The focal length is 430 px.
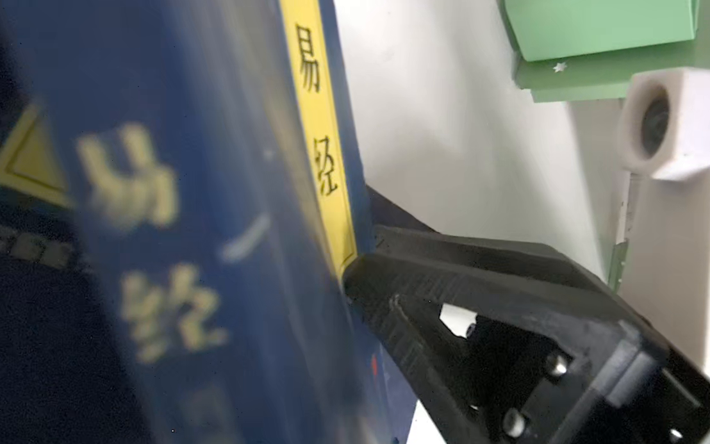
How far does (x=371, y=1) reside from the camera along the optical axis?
171mm

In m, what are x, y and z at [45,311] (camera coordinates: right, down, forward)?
(-0.060, 0.016, 0.092)

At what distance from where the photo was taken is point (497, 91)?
0.899 ft

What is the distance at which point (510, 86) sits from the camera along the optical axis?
0.290 metres

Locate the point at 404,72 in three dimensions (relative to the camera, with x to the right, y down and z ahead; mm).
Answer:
(23, -64, 192)

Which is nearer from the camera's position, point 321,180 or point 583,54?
point 321,180

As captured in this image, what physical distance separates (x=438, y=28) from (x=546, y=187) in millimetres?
215

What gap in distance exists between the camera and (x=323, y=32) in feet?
0.389

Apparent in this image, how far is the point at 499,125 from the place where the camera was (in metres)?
0.280

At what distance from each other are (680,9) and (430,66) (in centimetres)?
14.0

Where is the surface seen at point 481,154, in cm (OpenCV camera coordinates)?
(8.0, -4.0, 26.3)

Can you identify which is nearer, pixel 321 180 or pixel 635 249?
pixel 321 180

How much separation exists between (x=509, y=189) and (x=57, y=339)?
273 mm

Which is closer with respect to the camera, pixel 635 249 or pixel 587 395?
pixel 587 395

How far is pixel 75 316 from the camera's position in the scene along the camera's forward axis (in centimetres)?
9.6

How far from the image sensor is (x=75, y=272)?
95 mm

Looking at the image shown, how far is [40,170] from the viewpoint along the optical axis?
88 millimetres

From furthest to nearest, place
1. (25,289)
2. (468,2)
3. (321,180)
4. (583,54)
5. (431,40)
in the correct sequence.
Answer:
(583,54), (468,2), (431,40), (321,180), (25,289)

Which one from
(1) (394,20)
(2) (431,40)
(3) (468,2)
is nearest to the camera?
(1) (394,20)

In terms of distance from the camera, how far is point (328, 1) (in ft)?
0.402

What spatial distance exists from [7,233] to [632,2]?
0.279 metres

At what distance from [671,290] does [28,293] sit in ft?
0.537

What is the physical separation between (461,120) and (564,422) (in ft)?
0.534
